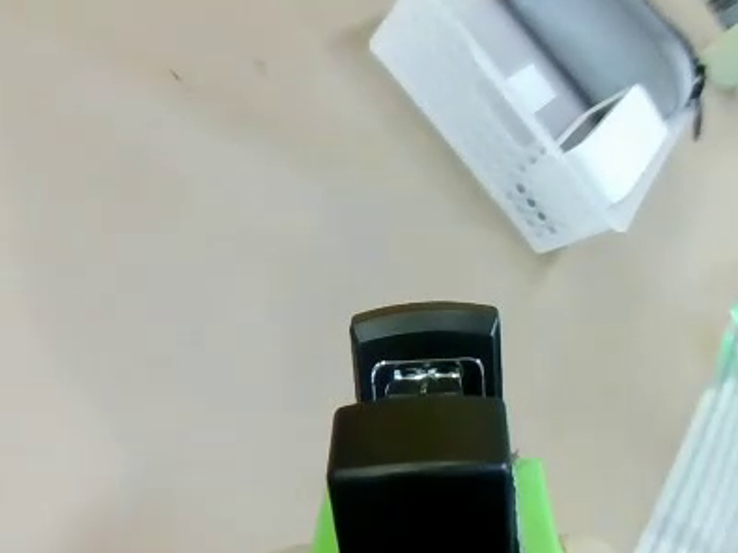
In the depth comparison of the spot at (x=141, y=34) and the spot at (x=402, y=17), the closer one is the spot at (x=141, y=34).
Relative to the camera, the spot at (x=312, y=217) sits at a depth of 14.9 in.
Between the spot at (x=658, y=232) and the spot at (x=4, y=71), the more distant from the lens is the spot at (x=658, y=232).
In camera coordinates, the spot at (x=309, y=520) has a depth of 12.4 in.
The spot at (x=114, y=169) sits 12.8 in from the camera.
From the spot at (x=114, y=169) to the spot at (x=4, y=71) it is 3.3 in.
